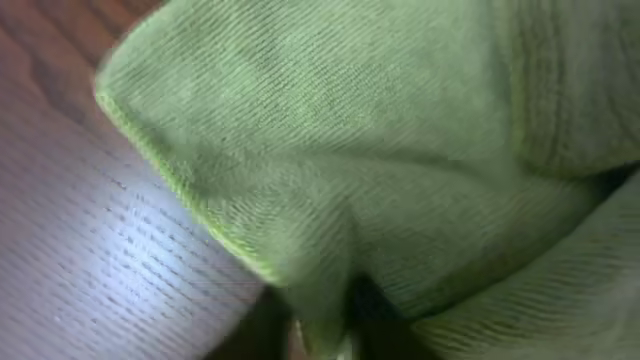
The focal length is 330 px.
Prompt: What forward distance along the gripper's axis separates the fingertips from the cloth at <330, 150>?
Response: Around 3.3cm

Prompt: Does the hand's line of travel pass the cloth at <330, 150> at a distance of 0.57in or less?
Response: No

